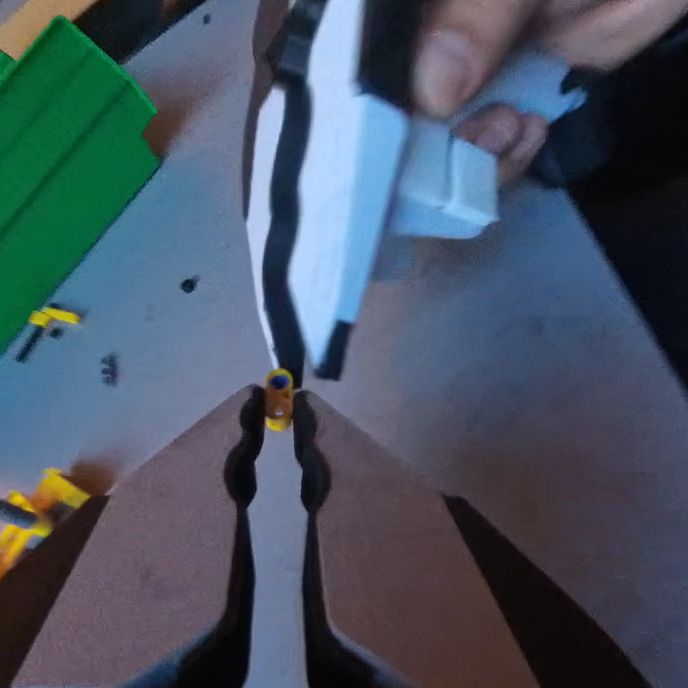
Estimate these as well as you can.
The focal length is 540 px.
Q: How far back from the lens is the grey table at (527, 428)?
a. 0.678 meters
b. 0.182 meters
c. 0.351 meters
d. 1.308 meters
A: b
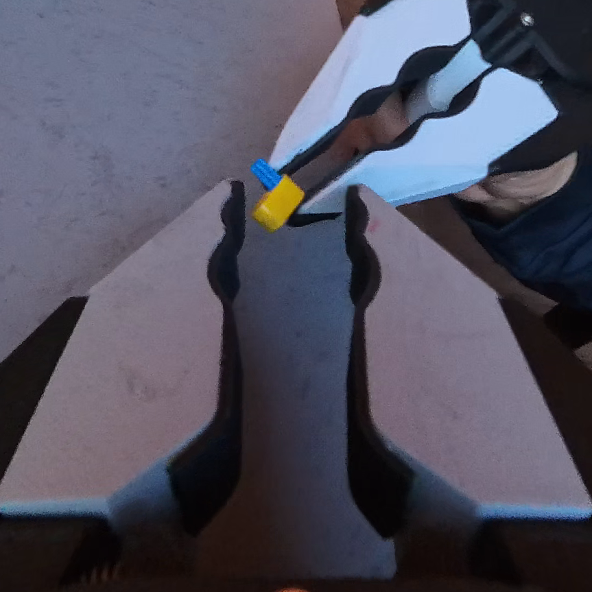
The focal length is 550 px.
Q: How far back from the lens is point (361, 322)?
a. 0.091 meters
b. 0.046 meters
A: a
